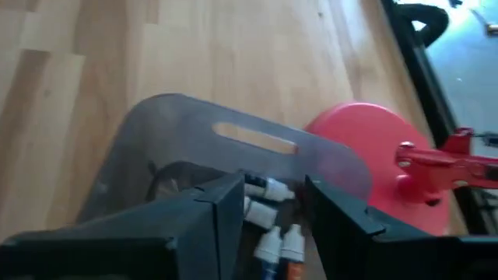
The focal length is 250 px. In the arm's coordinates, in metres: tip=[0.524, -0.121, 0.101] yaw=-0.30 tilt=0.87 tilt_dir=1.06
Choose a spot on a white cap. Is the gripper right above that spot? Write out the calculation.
White cap: at (267, 252)
Where the gripper would land: (235, 223)
Gap right in the image ~ 0.019 m
Gap up in the image ~ -0.021 m
Image right, in the arm's axes = (cos(yaw), sin(yaw)) = (cos(-0.30), sin(-0.30)) = (0.955, -0.296)
Image up, in the arm's axes = (-sin(yaw), cos(yaw)) = (0.296, 0.955)
Move = gap right * image right + gap up * image up = 0.019 * (0.955, -0.296) + (-0.021) * (0.296, 0.955) = (0.012, -0.026) m
Target = tip + move = (0.524, -0.121) + (0.012, -0.026) = (0.536, -0.147) m
Length of the move = sqrt(0.012**2 + (-0.026)**2) = 0.029 m
Lined up (within 0.02 m)? 0.029 >= 0.02, so no
